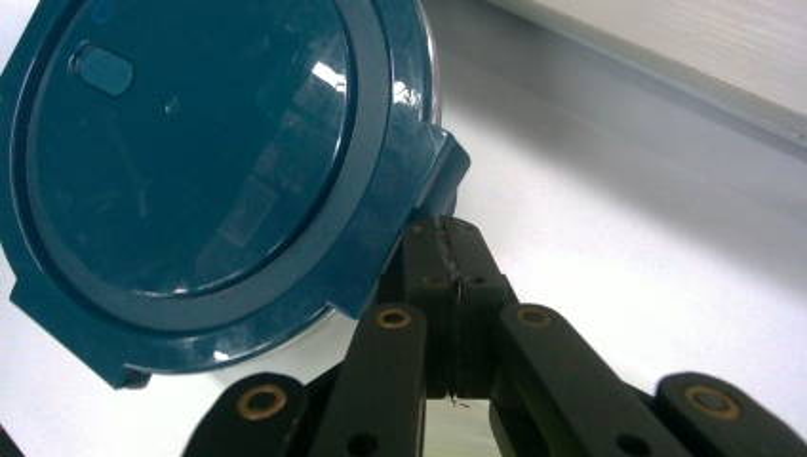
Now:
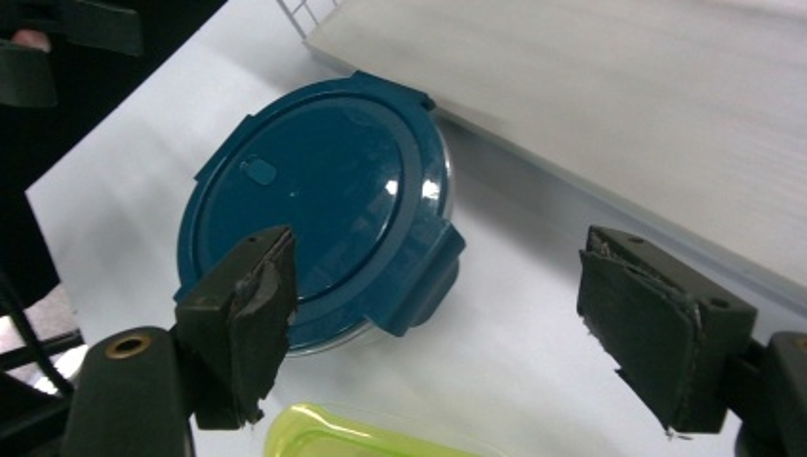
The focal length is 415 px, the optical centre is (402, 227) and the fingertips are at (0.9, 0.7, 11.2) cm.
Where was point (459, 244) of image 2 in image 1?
[462, 165]
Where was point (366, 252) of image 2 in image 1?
[312, 194]
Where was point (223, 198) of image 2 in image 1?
[52, 128]
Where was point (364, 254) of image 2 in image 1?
[311, 198]
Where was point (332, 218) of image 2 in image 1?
[244, 141]
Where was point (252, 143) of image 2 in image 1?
[78, 21]
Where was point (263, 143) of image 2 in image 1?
[98, 18]
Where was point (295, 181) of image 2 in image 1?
[169, 84]
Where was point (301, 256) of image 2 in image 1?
[203, 211]
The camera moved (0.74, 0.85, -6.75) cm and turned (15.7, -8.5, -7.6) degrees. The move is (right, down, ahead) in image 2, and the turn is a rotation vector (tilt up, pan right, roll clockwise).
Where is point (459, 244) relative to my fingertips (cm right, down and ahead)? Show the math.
Same point in image 1: (462, 165)
Lens distortion: small
With the camera's turn undone = (462, 165) rotated by (-15.7, 8.5, 7.6) degrees = (527, 292)
Disparity in x = 527 - 459 = 68 px
Pixels from centre = 527 - 402 = 125 px
Depth = (focal length * move right - pixels from centre * move ahead) / disparity = (415 * 0.74 - 125 * (-6.75)) / 68 = (307.1 - (-843.75)) / 68 = 1150.85 / 68 = 16.9 cm
Right of the camera = (x - centre x) * depth / focal length = (459 - 402) * 16.9 / 415 = 2.3 cm
Down from the camera = (y - centre y) * depth / focal length = (244 - 227) * 16.9 / 415 = 0.7 cm
From the fingertips = (right, down, depth) - fingertips = (2.3, 0.7, 16.9) - (0.9, 0.7, 11.2) = (1.4, 0.0, 5.7) cm
Would closing now pinch that exact spot? no
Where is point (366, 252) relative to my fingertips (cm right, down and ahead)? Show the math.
Same point in image 1: (312, 194)
Lens distortion: small
With the camera's turn undone = (312, 194) rotated by (-15.7, 8.5, 7.6) degrees = (372, 301)
Disparity in y = 301 - 252 = 49 px
Pixels from centre = 301 - 227 = 74 px
Depth = (focal length * move down - pixels from centre * move ahead) / disparity = (415 * 0.85 - 74 * (-6.75)) / 49 = (352.75 - (-499.5)) / 49 = 852.25 / 49 = 17.4 cm
Right of the camera = (x - centre x) * depth / focal length = (366 - 402) * 17.4 / 415 = -1.5 cm
Down from the camera = (y - centre y) * depth / focal length = (252 - 227) * 17.4 / 415 = 1.0 cm
From the fingertips = (right, down, depth) - fingertips = (-1.5, 1.0, 17.4) - (0.9, 0.7, 11.2) = (-2.4, 0.3, 6.2) cm
Would closing now pinch that exact spot? no
